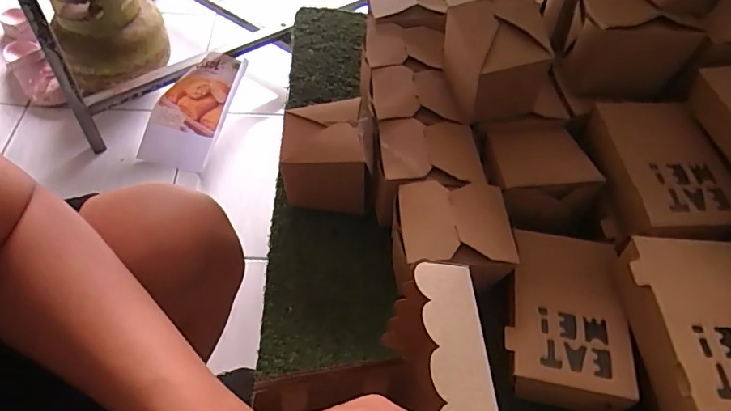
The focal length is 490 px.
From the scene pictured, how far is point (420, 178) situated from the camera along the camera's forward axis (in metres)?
0.459

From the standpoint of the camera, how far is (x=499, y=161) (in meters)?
0.500

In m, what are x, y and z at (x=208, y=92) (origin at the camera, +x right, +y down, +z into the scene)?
(-0.381, -0.272, 1.146)

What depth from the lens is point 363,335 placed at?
1.527 feet

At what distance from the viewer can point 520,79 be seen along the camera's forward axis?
45.9 centimetres

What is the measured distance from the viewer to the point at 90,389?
0.301m

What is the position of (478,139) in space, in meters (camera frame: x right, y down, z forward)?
(0.111, -0.067, 0.508)

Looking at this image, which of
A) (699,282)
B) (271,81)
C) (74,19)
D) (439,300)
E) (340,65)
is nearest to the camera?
(439,300)

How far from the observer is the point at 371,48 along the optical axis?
574mm

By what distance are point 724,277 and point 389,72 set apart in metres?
0.349

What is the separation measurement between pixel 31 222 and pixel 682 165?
0.538 meters

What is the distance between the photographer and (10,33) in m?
1.256

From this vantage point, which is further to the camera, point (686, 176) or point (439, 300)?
point (686, 176)

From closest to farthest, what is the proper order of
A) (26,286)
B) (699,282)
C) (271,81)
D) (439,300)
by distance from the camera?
(439,300)
(26,286)
(699,282)
(271,81)

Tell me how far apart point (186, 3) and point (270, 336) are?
4.177ft

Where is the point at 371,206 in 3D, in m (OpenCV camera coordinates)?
(0.005, 0.001, 0.514)

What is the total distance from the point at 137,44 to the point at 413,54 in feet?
2.789

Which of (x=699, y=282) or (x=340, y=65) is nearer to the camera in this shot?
(x=699, y=282)

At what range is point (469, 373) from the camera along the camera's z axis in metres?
0.242

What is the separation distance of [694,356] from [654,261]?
72 mm

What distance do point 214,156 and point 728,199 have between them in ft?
3.084

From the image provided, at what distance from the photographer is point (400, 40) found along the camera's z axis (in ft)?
1.889

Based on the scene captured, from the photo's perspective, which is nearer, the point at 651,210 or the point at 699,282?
the point at 699,282
